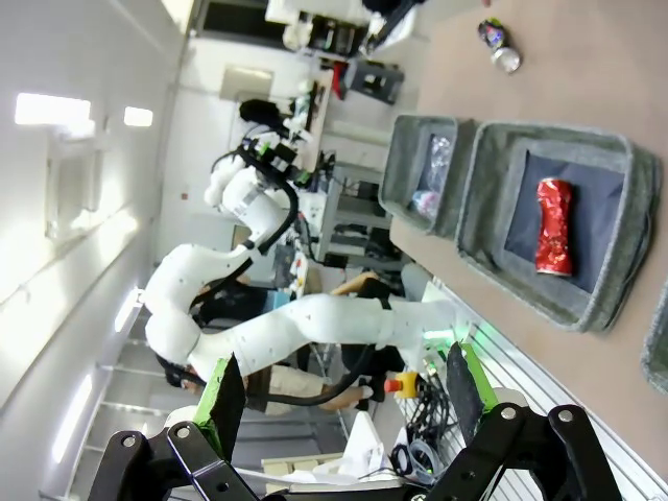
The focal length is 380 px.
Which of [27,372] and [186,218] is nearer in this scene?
[27,372]

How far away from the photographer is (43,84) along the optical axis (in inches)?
62.38

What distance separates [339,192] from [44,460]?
2.671 meters

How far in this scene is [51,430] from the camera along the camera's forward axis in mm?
1965

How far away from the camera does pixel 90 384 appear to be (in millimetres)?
2747

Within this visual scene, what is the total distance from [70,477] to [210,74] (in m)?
4.959

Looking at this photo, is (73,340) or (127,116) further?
(127,116)

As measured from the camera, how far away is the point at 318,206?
7.182 feet

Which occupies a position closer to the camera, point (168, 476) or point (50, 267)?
point (168, 476)

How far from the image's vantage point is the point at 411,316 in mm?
902

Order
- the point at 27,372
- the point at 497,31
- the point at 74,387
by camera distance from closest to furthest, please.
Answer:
the point at 497,31
the point at 27,372
the point at 74,387

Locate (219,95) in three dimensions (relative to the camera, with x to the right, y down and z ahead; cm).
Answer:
(-155.7, -227.9, 483.0)

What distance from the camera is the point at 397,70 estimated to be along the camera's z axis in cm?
308.3

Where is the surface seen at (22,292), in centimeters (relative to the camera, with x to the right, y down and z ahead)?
(-180.0, 19.4, 169.5)

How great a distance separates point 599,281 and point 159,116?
4736 mm

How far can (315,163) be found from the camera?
213.5 cm

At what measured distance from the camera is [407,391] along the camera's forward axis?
102.5 cm

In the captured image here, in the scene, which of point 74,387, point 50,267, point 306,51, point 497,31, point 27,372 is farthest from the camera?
point 306,51

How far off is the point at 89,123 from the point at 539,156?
115.33 inches

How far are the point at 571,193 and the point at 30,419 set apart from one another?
2.796 metres

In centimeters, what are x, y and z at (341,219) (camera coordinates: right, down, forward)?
(6.1, -24.3, 233.2)

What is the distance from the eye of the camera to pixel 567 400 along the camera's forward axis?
1.779 ft

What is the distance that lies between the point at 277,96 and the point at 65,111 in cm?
353.9
